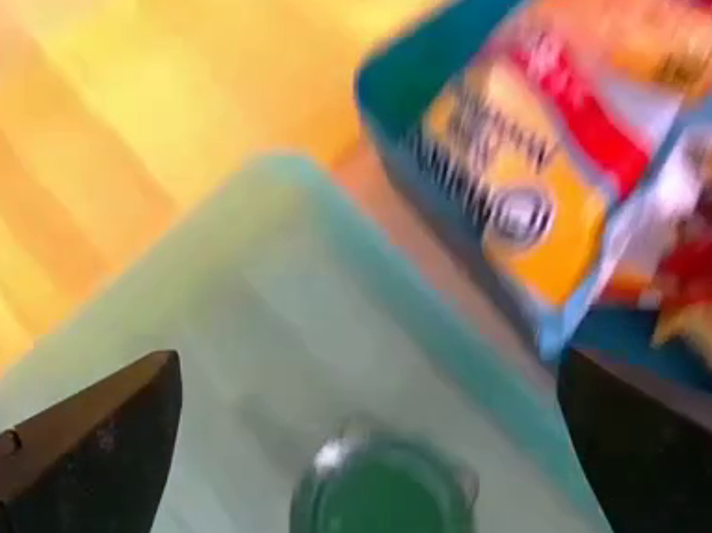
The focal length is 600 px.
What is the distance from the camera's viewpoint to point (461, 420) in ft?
0.826

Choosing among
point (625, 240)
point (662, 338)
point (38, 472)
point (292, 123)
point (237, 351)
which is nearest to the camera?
point (38, 472)

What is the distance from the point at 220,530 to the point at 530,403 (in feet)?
0.459

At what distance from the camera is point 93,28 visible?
0.330 metres

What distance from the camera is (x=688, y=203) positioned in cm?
18.8

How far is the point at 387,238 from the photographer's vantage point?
278 millimetres

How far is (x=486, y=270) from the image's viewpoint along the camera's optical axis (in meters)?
0.216

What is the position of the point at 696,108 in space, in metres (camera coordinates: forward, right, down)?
(0.178, 0.097, -0.045)

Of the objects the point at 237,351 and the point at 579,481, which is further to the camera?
the point at 237,351

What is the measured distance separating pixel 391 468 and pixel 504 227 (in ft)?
0.379

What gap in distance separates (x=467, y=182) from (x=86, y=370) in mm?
194

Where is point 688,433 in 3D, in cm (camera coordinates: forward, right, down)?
(8.2, 4.4, 2.2)

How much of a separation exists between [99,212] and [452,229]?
18.1 centimetres

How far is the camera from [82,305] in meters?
0.286

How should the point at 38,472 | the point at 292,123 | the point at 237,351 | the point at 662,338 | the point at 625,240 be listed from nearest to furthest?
the point at 38,472 → the point at 625,240 → the point at 662,338 → the point at 237,351 → the point at 292,123

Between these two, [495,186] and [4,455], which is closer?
[4,455]

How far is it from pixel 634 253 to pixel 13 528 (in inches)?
7.97

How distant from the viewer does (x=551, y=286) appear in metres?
0.179

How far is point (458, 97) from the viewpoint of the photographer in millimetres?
224

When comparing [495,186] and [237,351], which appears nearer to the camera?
[495,186]

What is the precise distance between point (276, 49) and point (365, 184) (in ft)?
0.300

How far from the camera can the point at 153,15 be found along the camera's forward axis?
0.327 m

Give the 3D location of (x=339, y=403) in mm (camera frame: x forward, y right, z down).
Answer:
(259, -7, 59)
